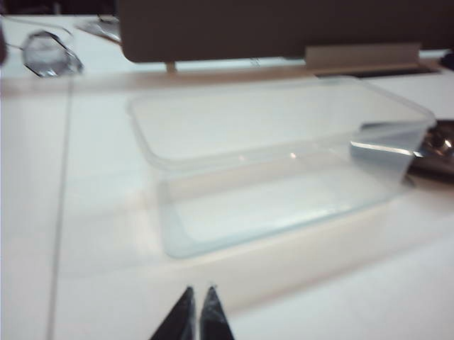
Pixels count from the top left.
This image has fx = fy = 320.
Determine whether the box near (248, 184) is within 50 cm of the end-effector fingertips. (yes/no)
Answer:
yes
